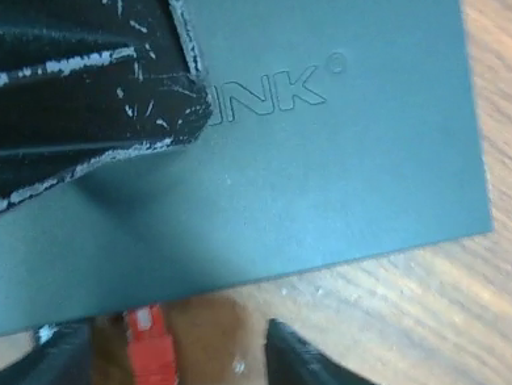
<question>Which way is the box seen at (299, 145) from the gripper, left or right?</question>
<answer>Right.</answer>
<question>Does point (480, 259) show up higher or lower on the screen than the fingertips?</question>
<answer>Higher.</answer>
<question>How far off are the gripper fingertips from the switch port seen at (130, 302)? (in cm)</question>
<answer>About 1.6 cm.</answer>
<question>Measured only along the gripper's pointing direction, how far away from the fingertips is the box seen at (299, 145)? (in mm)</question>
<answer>About 34 mm.</answer>
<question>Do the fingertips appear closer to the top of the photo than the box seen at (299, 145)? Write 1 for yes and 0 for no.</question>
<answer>0.</answer>
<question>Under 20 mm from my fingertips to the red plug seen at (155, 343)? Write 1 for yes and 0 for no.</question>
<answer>1</answer>
